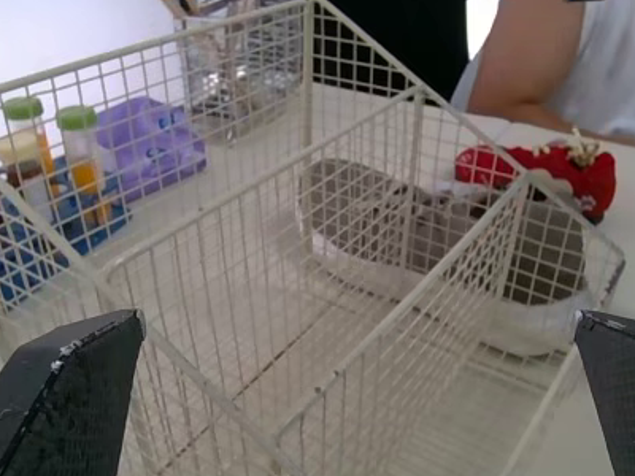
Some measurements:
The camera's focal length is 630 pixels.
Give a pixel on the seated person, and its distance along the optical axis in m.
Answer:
(588, 27), 0.882 m
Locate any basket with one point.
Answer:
(318, 313)
